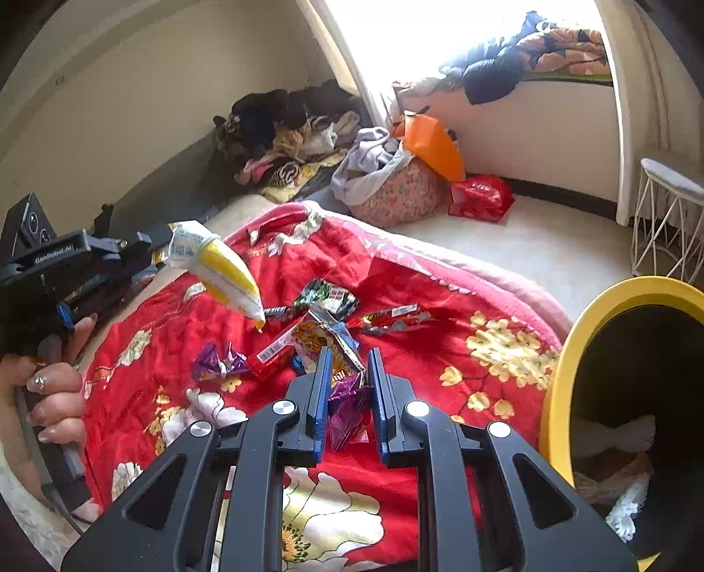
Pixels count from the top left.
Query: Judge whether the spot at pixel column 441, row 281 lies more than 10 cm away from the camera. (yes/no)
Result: Yes
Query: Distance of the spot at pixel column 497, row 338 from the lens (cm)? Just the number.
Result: 21.0
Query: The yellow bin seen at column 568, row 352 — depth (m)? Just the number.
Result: 0.147
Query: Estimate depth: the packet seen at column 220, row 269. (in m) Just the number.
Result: 0.178
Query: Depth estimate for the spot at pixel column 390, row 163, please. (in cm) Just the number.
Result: 126.6
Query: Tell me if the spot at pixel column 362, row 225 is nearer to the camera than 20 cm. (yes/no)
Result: No
